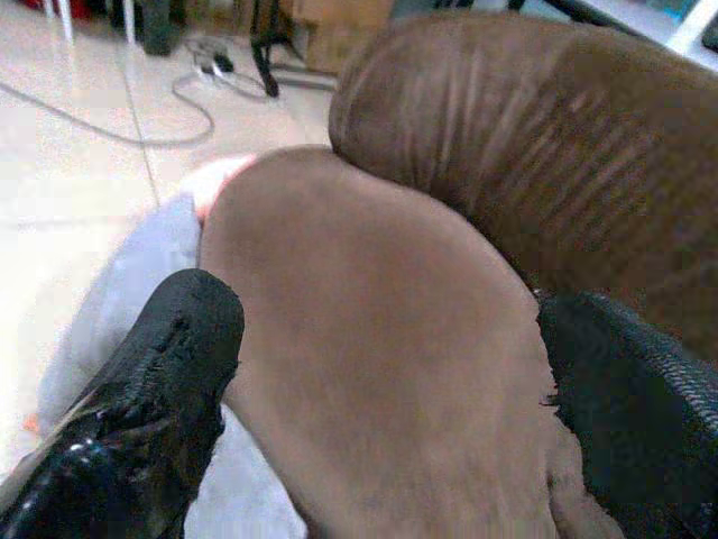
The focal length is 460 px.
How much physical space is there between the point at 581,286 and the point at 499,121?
309mm

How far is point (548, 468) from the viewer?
52.2cm

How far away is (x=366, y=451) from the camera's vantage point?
1.497ft

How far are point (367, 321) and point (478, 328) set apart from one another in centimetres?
16.7

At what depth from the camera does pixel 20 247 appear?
3.245ft

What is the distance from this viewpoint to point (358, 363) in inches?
20.28

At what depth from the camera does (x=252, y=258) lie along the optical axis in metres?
0.599

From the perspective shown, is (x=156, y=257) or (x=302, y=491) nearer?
(x=302, y=491)

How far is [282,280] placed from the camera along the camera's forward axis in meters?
0.577

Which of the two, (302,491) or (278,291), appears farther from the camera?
(278,291)

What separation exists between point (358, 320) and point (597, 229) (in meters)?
0.388

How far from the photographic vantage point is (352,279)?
599mm

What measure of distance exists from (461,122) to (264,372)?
21.72 inches

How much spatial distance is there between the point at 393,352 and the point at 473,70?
1.687 ft

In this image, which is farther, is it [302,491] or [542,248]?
[542,248]

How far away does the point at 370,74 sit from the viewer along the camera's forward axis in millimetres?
784

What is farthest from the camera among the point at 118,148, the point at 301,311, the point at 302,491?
the point at 118,148

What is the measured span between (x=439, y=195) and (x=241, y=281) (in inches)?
17.69

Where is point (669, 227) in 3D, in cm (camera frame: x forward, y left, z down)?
(60.0, -41.0, -4.9)

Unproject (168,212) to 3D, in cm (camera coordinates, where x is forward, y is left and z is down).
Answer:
(66.8, 27.6, -7.6)

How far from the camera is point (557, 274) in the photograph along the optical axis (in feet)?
2.341

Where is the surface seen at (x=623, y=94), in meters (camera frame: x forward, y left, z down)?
(0.691, -0.403, -0.258)

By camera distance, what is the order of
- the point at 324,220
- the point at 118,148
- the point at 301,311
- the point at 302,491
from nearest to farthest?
the point at 302,491 → the point at 301,311 → the point at 324,220 → the point at 118,148
